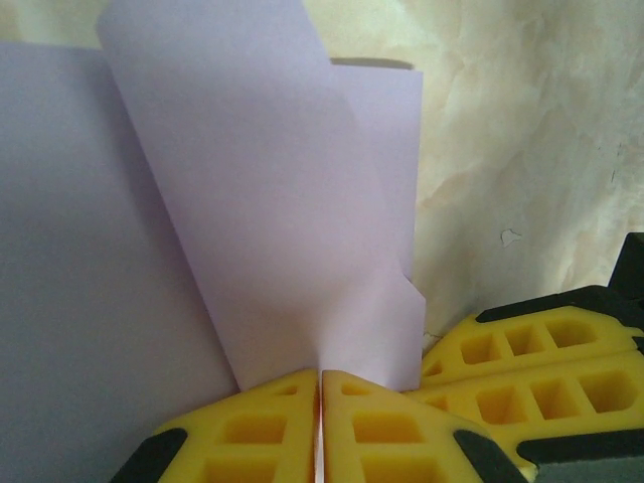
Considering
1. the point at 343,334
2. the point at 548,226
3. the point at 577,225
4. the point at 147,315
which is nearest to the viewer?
the point at 147,315

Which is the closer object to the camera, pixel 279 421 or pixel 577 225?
pixel 279 421

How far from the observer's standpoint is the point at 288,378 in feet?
0.277

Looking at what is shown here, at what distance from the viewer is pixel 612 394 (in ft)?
0.307

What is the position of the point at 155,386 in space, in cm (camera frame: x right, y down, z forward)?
(-2.8, 2.5, 6.9)

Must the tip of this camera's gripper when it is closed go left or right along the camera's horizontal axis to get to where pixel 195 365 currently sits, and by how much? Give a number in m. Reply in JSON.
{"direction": "left", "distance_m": 0.023}

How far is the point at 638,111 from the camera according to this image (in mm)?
214

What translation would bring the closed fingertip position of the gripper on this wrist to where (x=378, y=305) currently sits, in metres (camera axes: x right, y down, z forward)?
(0.015, -0.019, 0.008)

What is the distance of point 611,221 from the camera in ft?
0.735

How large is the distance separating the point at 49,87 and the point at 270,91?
3.2 cm

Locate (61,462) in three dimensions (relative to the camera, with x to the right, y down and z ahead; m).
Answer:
(-0.040, 0.034, 0.062)

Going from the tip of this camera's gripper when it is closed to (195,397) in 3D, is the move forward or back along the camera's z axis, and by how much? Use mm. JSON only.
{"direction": "back", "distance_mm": 19}

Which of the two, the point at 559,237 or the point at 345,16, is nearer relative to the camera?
the point at 345,16

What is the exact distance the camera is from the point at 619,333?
102 mm

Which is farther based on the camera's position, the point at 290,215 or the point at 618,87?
the point at 618,87

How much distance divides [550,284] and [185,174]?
7.04 inches

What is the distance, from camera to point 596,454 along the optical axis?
80 mm

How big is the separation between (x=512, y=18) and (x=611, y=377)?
102 millimetres

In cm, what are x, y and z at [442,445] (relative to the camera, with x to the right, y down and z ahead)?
(2.0, 3.1, 6.0)

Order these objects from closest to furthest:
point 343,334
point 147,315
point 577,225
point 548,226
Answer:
point 147,315 → point 343,334 → point 548,226 → point 577,225

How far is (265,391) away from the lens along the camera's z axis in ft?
0.257

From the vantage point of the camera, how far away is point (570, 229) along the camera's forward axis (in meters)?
0.183

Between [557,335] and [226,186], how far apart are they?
0.341ft

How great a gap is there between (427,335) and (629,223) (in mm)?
215

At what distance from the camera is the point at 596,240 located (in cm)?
21.3

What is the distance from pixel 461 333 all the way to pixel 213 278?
8.5 cm

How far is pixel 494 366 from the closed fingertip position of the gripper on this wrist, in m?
0.051
